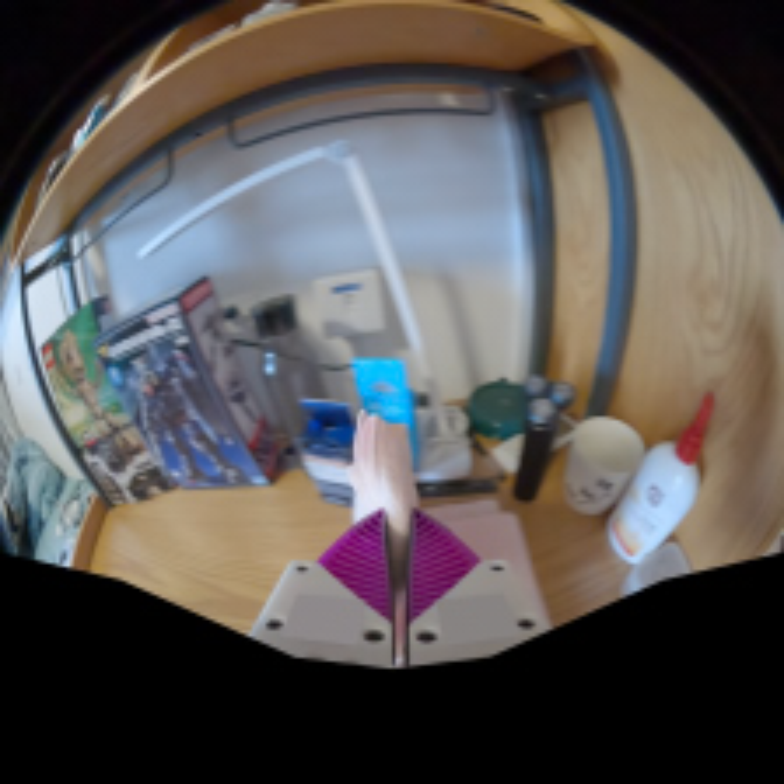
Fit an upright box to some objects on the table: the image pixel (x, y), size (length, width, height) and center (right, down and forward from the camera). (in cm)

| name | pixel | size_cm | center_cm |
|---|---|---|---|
| black cylinder | [540, 428] | [3.4, 1.5, 15.4] | [15.5, 7.6, 30.3] |

